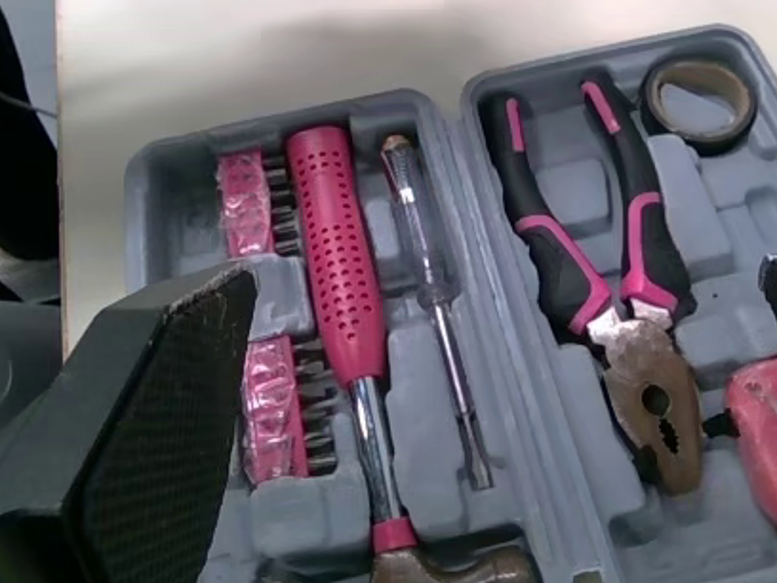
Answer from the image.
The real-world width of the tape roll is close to 4 centimeters.
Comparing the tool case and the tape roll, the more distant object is the tape roll.
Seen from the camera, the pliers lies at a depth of 23 centimeters.
